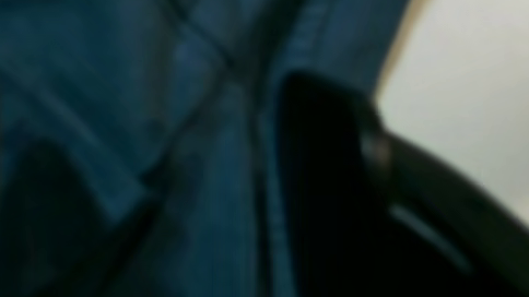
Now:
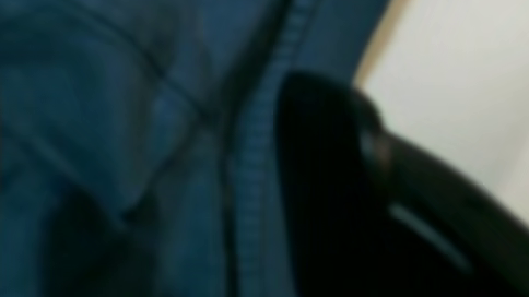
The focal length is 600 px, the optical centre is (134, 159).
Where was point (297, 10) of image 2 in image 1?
out of view
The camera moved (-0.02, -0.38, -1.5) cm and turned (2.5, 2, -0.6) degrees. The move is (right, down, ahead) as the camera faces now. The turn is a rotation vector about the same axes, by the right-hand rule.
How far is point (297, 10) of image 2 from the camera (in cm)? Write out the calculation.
Same point in image 1: out of view, so can't triangulate
Estimated depth ~ 15.0 cm
